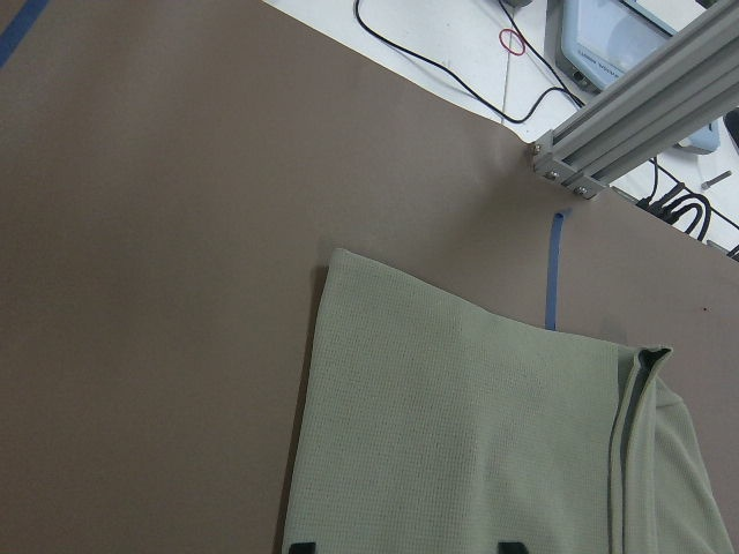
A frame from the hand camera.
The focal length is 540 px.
Query: What's farther from the viewpoint: the surface at (475, 249) or the surface at (577, 98)? Use a full sentence.
Result: Of the surface at (475, 249) and the surface at (577, 98), the camera is farther from the surface at (577, 98).
Query: Can you tell how far the surface at (118, 38) is from the camera? Use a full sentence.
Result: Seen from the camera, the surface at (118, 38) lies at a depth of 33.4 centimetres.
Query: distance from camera to the surface at (146, 331)? Use a full sentence.
Result: The camera sees the surface at (146, 331) at a depth of 28.2 centimetres.
Query: Identify whichever of the surface at (330, 46) and the surface at (477, 68) lies farther from the camera. Use a full sentence.
Result: Comparing the surface at (477, 68) and the surface at (330, 46), the more distant object is the surface at (477, 68).
